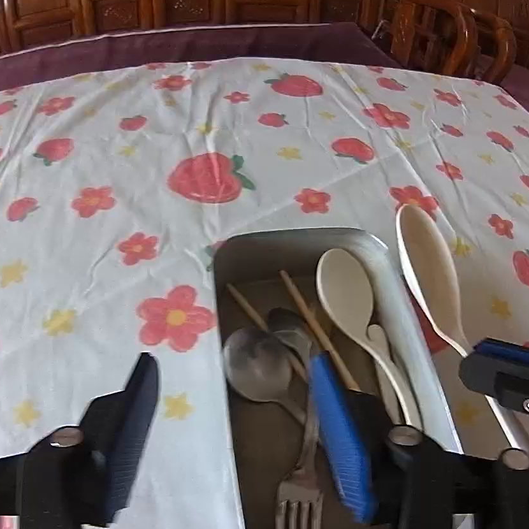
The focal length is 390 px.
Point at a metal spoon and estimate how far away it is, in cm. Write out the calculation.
Location: (256, 360)
Opposite edges: (231, 387), (292, 371)
Size in pixels = √((292 - 231)² + (387 - 371)²) = 63 px
Physical size ≈ 4.0 cm
Depth = focal length · physical size / size in pixels = 390 · 4.0 / 63 = 24.8 cm
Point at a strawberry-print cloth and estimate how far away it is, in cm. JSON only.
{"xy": [40, 242], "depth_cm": 32.3}
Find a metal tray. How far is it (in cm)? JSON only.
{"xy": [263, 432], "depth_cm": 22.9}
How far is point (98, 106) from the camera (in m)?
0.47
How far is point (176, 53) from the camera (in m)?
0.87
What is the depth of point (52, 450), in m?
0.07
